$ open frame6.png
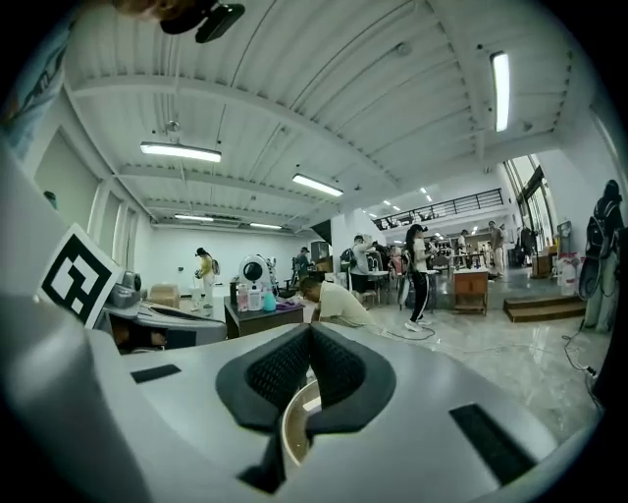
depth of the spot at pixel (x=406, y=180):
2.86 meters.
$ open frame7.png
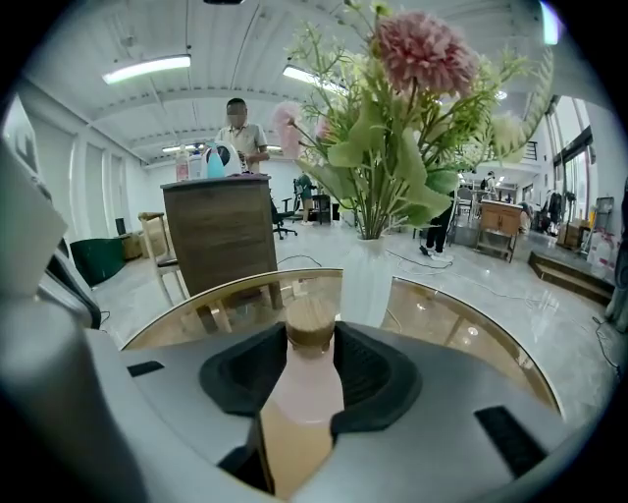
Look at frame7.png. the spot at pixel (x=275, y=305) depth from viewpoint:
0.31 meters.
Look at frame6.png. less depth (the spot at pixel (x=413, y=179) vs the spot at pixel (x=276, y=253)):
The spot at pixel (x=413, y=179).
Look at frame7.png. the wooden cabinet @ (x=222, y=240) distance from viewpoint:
0.60 meters.
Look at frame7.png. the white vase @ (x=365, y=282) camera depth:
0.15 meters.
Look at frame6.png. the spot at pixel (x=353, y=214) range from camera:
4.09 meters.
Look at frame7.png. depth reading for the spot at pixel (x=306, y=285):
0.35 meters.
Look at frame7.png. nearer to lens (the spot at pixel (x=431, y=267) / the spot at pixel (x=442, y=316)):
The spot at pixel (x=442, y=316).
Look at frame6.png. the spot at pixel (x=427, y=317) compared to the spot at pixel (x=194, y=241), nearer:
The spot at pixel (x=427, y=317).
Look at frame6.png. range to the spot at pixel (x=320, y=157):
2.25 meters.
